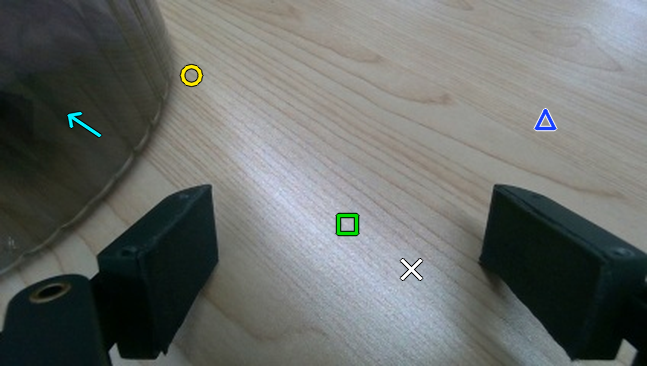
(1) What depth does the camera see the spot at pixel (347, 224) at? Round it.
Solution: 10 cm
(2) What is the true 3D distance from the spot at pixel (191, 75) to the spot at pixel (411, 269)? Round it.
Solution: 11 cm
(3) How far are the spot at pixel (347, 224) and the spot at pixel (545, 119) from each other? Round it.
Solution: 9 cm
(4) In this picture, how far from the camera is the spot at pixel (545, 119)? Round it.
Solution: 12 cm
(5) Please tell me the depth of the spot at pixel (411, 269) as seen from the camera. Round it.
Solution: 10 cm
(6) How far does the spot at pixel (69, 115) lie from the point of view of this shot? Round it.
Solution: 9 cm
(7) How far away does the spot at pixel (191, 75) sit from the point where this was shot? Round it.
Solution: 14 cm
